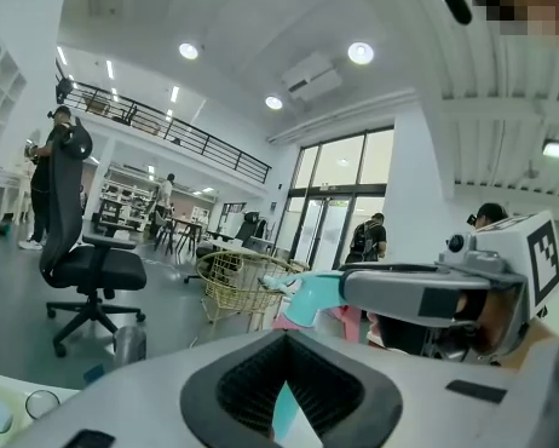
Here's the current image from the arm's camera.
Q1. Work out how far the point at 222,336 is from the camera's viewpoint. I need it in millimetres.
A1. 1173mm from the camera.

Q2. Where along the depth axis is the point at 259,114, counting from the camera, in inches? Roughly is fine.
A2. It's 218in away.

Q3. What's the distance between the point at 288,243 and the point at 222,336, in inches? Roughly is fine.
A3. About 169in apart.

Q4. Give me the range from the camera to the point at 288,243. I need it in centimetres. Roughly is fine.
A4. 539cm or so.

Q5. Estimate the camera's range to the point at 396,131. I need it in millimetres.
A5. 3381mm, roughly.

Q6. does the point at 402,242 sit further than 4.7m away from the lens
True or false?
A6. False.

